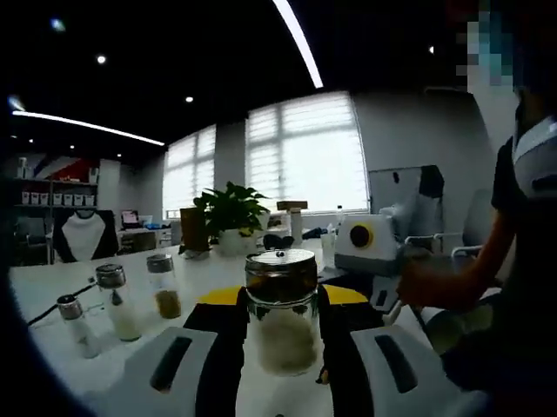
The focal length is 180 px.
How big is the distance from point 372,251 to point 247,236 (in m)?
0.77

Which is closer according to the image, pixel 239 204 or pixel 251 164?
pixel 239 204

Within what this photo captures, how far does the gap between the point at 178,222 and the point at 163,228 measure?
134.5 centimetres

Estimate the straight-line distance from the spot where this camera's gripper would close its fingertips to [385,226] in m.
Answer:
0.11

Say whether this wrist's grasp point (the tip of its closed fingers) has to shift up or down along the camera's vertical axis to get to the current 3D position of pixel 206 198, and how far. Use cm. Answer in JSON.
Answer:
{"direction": "up", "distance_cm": 9.3}

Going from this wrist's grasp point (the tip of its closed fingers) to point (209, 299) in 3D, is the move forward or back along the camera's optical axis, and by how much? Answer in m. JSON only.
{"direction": "back", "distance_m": 0.034}

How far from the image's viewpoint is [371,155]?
2.03 meters

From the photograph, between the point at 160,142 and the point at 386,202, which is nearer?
the point at 386,202

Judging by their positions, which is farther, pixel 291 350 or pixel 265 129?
pixel 265 129

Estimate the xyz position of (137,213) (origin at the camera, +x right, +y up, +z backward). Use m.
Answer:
(-2.535, -0.110, -2.420)

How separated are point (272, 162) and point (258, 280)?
2.62m

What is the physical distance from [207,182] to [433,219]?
3329mm

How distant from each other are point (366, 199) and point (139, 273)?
231.3cm

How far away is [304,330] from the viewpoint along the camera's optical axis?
0.09m

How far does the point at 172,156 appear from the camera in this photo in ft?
11.42

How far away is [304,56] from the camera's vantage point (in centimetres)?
143.9

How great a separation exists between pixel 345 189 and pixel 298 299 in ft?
7.59

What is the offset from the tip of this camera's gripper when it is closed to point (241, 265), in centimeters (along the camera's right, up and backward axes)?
(-16.4, -17.7, -54.8)

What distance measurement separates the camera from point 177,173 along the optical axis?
11.160 feet

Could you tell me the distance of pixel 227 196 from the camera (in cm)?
90.1

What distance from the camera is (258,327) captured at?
9.5 centimetres

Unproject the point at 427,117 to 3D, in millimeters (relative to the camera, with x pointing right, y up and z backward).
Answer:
(1933, 1205, -1675)

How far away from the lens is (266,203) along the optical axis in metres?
2.63

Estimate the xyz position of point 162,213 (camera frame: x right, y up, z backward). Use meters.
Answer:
(-2.816, -0.146, -3.545)

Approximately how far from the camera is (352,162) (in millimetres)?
2214

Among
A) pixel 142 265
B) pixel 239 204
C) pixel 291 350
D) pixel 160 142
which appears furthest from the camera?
pixel 160 142

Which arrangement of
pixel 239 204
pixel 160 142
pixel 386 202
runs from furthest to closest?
pixel 160 142
pixel 386 202
pixel 239 204
